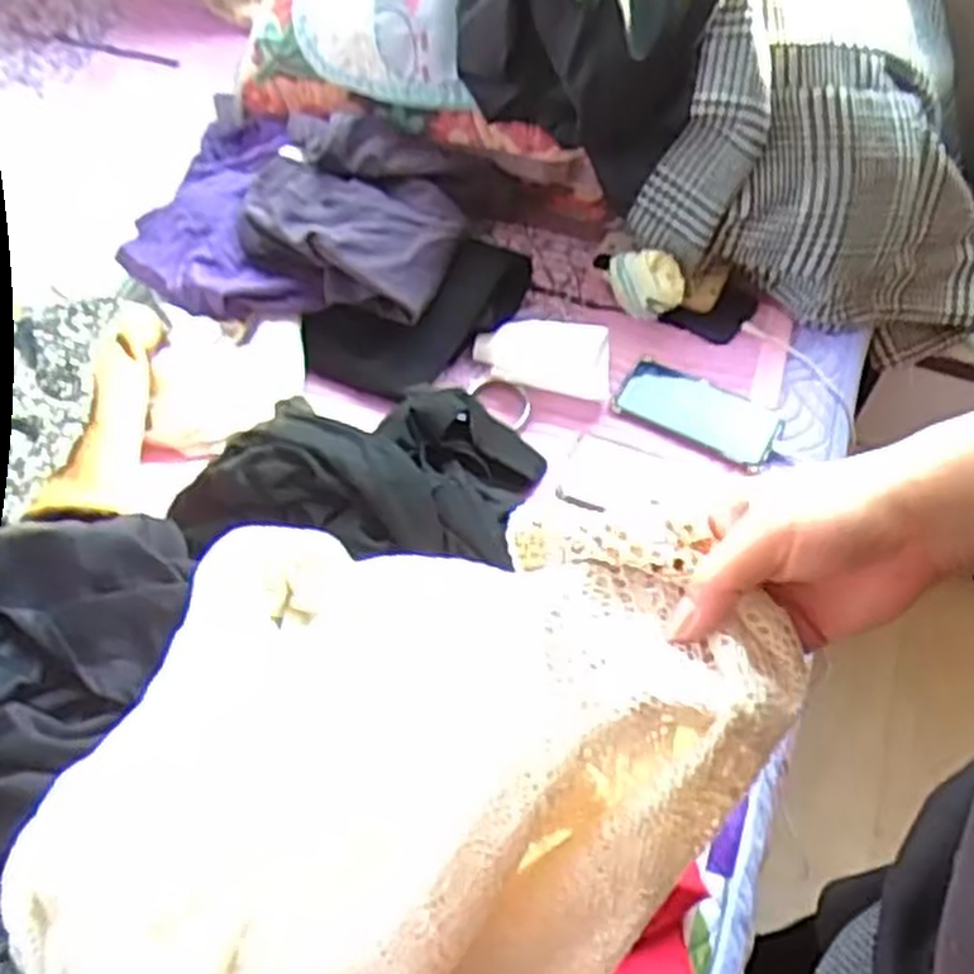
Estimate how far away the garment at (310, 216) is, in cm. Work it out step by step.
Endpoints: (140, 218), (467, 225)
Real size ~ 34.1 cm
Size in the image = sqrt((467 - 140)**2 + (225 - 218)**2) = 327 px
Focal length ~ 960 px
Depth = focal length * real size / size in the image = 960 * 34.1 / 327 = 100.1 cm
